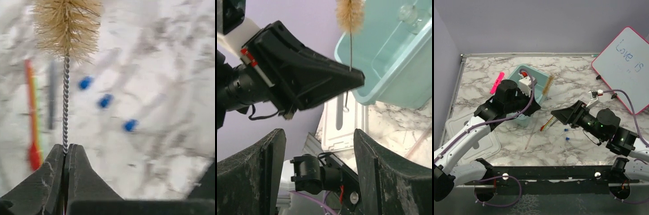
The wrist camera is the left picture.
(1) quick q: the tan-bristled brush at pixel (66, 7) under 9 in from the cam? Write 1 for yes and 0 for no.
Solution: 1
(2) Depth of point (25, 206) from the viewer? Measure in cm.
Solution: about 7 cm
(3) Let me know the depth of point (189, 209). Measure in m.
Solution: about 0.03 m
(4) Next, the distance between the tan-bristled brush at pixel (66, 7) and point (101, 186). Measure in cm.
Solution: about 6 cm
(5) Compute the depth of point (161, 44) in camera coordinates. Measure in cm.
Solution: about 46 cm
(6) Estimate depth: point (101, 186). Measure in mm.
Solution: about 89 mm
